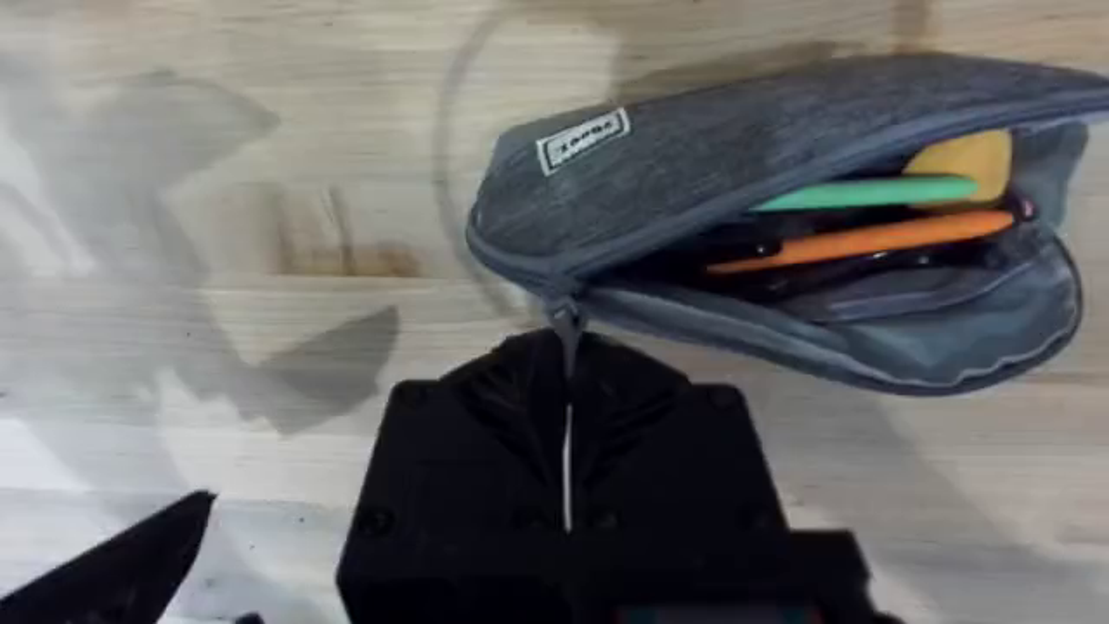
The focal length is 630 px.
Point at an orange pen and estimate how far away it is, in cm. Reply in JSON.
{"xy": [948, 227], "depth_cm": 23.9}
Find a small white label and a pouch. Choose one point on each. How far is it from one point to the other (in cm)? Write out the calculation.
Small white label: pixel (564, 146), depth ≈ 23.7 cm
Pouch: pixel (614, 181), depth ≈ 21.4 cm
Gap in the image plane ≈ 2.4 cm
Depth gap = 23.7 - 21.4 = 2.3 cm
Total distance = sqrt(gap in the image plane^2 + depth gap^2) = sqrt(2.4^2 + 2.3^2) = 3.3 cm
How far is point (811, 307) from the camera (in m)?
0.254
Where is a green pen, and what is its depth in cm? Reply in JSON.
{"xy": [914, 189], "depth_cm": 23.9}
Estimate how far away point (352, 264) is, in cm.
31.5
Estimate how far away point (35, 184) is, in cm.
31.6
